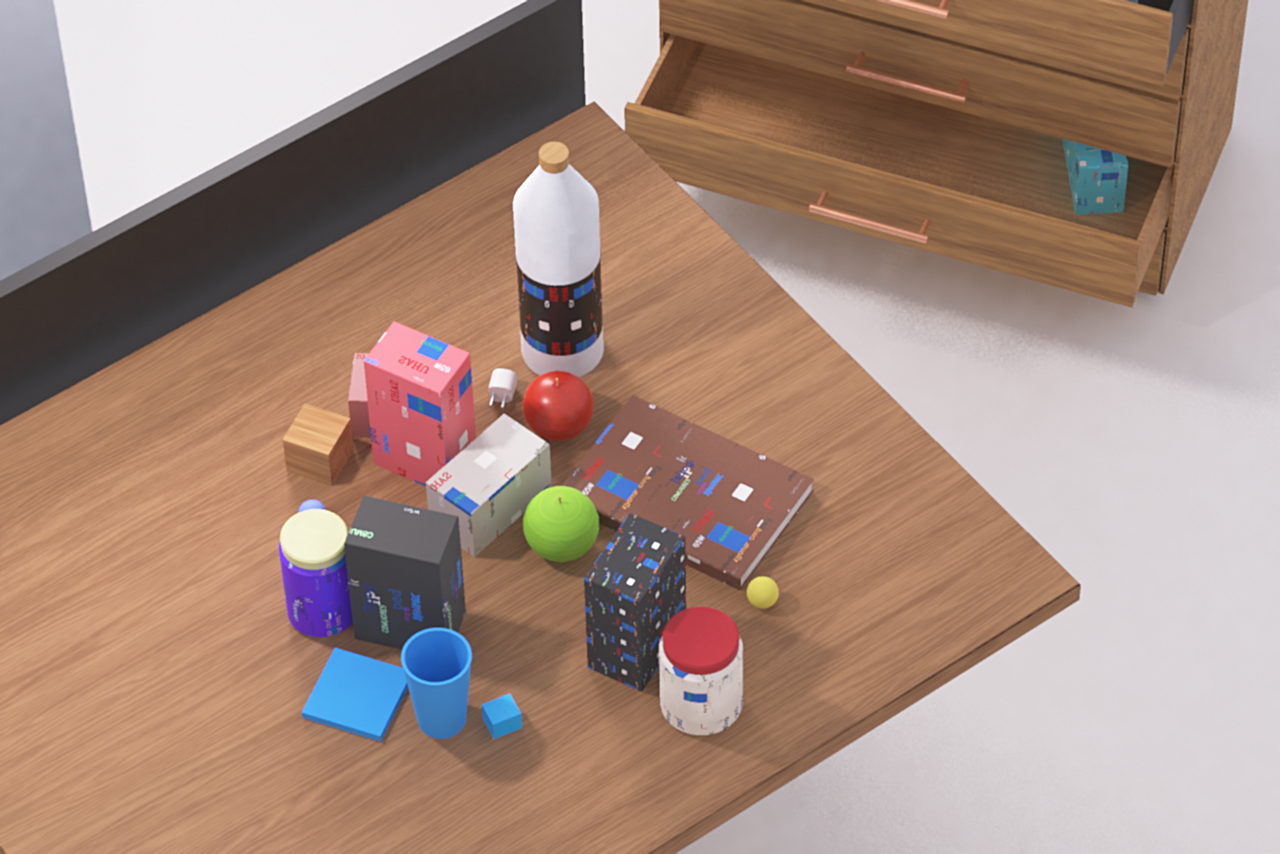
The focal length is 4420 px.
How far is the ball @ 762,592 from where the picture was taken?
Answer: around 14.8ft
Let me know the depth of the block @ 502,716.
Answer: around 14.5ft
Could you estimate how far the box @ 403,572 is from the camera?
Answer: around 14.4ft
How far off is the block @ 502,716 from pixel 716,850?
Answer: around 3.1ft
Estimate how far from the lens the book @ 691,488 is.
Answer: around 15.1ft
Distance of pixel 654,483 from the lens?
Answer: around 15.1ft
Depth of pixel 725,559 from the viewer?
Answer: around 14.9ft
